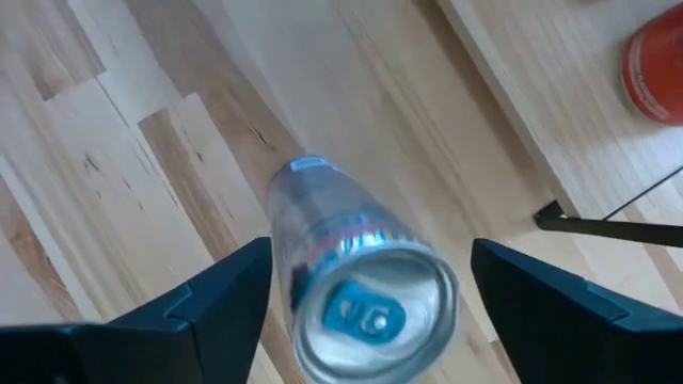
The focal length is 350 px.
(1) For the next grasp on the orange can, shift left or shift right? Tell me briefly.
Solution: That's right.
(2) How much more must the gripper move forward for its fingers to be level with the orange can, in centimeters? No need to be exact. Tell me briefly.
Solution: About 10 cm along the axis.
